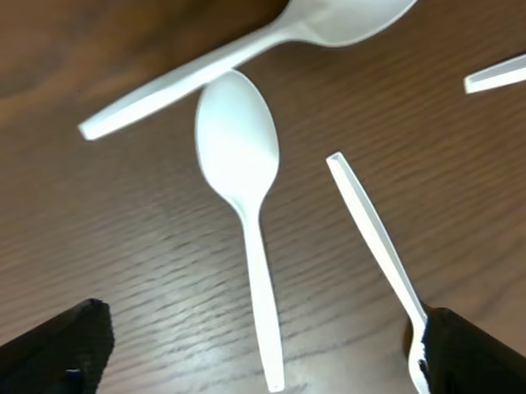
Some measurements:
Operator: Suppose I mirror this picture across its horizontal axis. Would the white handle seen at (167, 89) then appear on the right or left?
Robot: Left
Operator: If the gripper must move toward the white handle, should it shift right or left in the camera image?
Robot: Left
